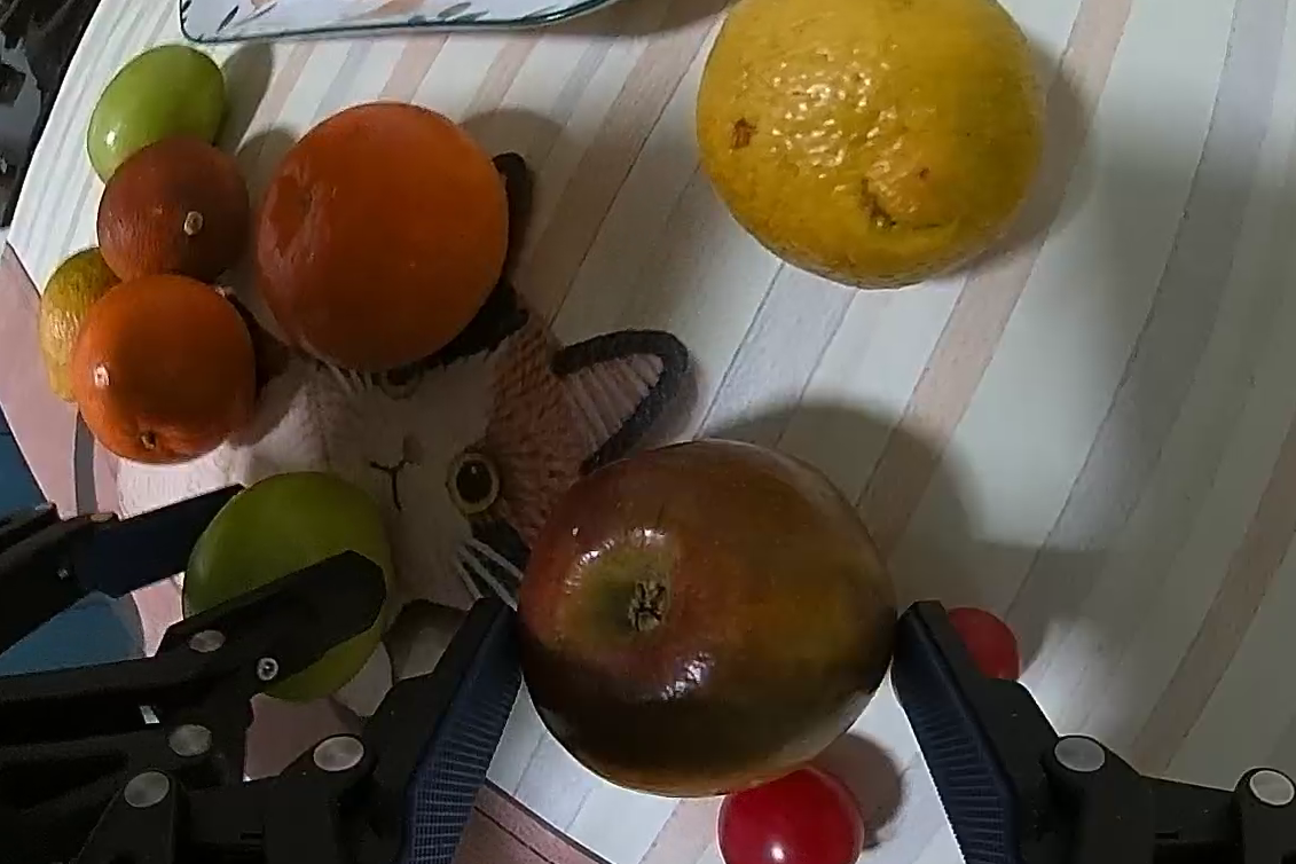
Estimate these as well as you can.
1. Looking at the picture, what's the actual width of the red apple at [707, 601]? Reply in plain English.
Around 5.8 cm, I'd say.
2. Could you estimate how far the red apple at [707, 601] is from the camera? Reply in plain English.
9.5 cm or so.
